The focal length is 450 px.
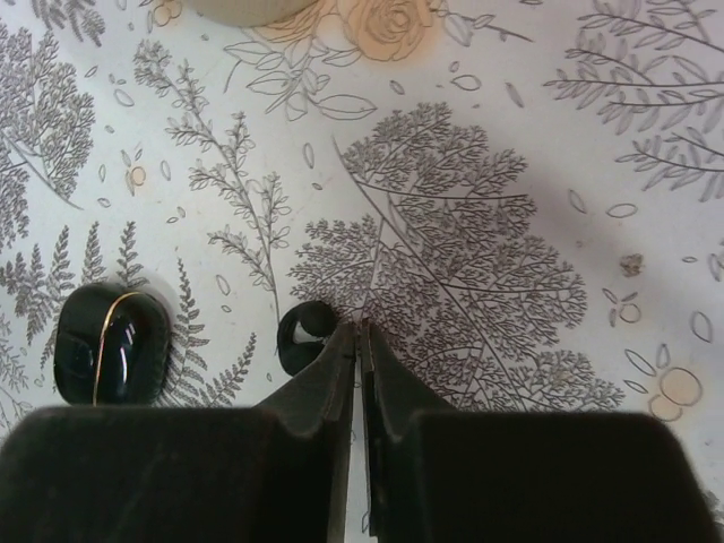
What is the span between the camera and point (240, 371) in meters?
0.171

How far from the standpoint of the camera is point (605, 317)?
5.10 inches

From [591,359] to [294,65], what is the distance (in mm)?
137

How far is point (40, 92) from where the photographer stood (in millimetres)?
194

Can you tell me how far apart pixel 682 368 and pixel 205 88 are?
0.602 feet

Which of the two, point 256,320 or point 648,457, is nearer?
point 648,457

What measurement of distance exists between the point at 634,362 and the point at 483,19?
11.2 centimetres

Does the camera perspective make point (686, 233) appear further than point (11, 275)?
No

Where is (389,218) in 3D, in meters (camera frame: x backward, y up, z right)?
(-0.148, 0.019, 0.009)

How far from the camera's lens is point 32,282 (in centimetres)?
20.4

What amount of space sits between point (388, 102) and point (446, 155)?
26mm

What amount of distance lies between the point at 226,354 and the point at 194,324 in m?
0.019

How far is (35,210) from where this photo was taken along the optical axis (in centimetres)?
20.0

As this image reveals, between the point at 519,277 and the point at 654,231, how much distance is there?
3.8 cm

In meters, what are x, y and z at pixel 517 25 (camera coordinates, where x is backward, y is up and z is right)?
(-0.131, 0.075, 0.046)

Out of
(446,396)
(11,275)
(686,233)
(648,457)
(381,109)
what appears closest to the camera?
(648,457)

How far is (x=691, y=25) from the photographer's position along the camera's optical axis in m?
0.118

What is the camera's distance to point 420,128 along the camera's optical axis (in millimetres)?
143

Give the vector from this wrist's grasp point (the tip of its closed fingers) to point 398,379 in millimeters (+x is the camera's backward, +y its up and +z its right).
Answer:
(50, -4, 10)

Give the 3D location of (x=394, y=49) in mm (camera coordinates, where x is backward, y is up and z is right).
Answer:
(-143, 74, 10)

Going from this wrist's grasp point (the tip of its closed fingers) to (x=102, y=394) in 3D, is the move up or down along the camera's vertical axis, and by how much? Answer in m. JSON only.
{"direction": "down", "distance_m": 0.025}

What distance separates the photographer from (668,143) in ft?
0.398

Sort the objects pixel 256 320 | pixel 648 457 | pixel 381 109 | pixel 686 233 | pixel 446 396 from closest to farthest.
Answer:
1. pixel 648 457
2. pixel 446 396
3. pixel 686 233
4. pixel 381 109
5. pixel 256 320

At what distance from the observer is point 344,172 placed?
5.98 inches

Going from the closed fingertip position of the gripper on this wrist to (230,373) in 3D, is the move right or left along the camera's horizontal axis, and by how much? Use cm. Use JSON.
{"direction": "left", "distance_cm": 5.0}

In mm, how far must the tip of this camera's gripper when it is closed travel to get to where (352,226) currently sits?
36

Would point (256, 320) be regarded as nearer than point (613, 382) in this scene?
No
